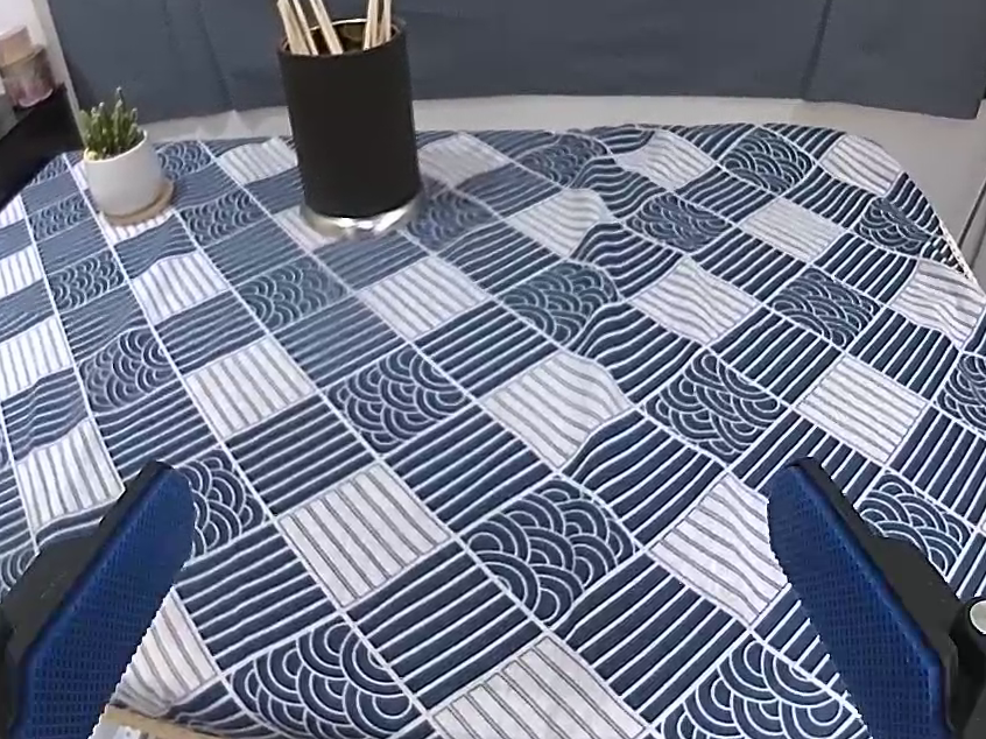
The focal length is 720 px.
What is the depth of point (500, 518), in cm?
38.3
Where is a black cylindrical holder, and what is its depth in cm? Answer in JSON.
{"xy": [353, 104], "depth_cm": 54.9}
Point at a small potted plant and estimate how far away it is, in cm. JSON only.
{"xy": [126, 183], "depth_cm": 63.6}
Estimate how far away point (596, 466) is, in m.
0.405
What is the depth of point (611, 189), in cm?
64.4
